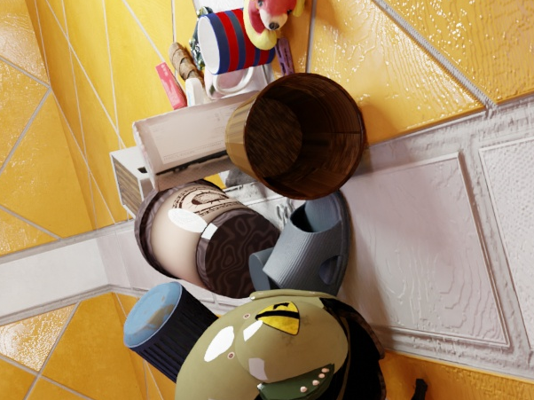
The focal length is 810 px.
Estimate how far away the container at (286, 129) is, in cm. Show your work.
Edge pixels: (224, 136), (367, 136)
True size ≈ 16.2 cm
Size in pixels = 367 - 224 = 143 px
Depth = focal length × true size / size in pixels = 810 × 16.2 / 143 = 91.8 cm
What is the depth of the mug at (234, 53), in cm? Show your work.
Edge pixels: (234, 8), (234, 94)
True size ≈ 11.0 cm
Size in pixels = 94 - 8 = 86 px
Depth = focal length × true size / size in pixels = 810 × 11.0 / 86 = 103.6 cm
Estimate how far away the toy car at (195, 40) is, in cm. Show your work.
Edge pixels: (206, 6), (197, 67)
True size ≈ 9.1 cm
Size in pixels = √((206 - 197)² + (67 - 6)²) = 62 px
Depth = focal length × true size / size in pixels = 810 × 9.1 / 62 = 118.9 cm
